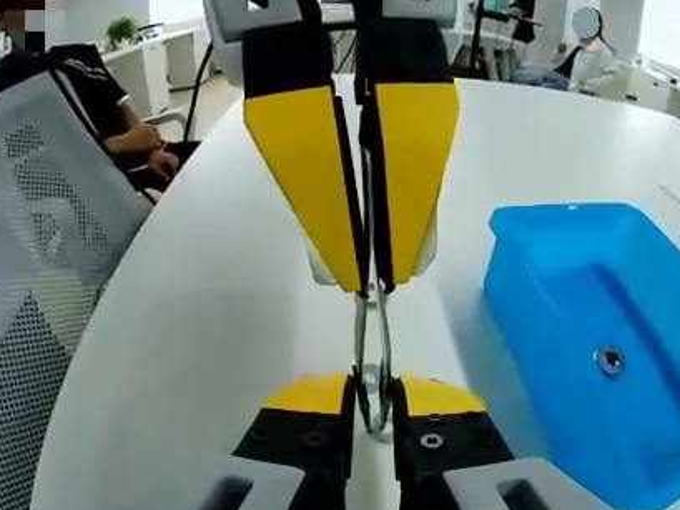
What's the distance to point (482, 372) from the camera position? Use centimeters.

Approximately 16.0 centimeters.

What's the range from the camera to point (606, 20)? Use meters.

Approximately 2.291 meters.

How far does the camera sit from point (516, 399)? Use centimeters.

Approximately 14.6 centimeters.

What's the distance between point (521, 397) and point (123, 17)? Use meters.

Approximately 3.890 meters.

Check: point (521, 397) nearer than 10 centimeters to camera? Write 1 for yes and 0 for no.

0

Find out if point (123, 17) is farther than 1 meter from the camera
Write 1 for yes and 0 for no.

1

